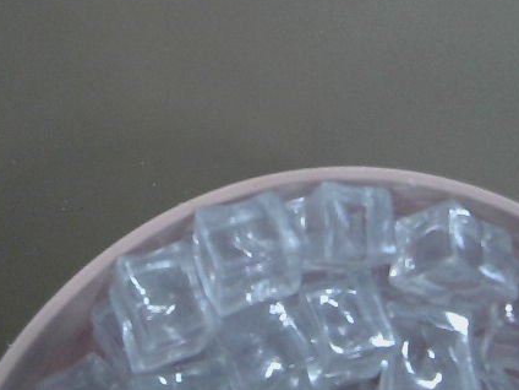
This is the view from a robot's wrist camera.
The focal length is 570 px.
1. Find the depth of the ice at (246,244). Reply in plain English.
The ice at (246,244) lies at roughly 14.3 cm from the camera.
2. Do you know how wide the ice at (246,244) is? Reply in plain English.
The width of the ice at (246,244) is 2.6 cm.
